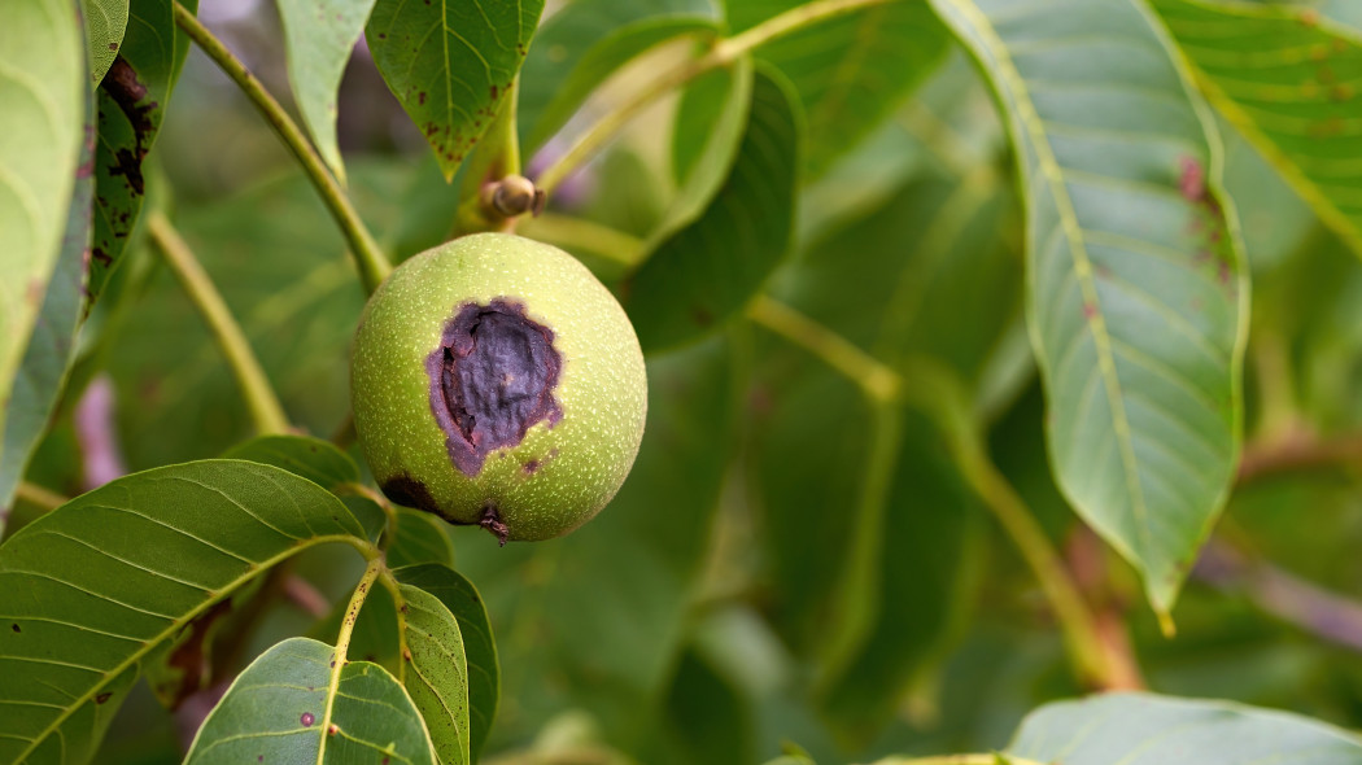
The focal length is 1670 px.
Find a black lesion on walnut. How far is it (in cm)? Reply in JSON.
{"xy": [492, 380], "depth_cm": 22.5}
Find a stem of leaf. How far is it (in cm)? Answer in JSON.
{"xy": [221, 328], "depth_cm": 33.9}
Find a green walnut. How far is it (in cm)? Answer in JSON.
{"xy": [497, 387], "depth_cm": 22.5}
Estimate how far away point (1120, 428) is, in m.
0.31
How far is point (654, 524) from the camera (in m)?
0.43
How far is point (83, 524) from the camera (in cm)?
22.9
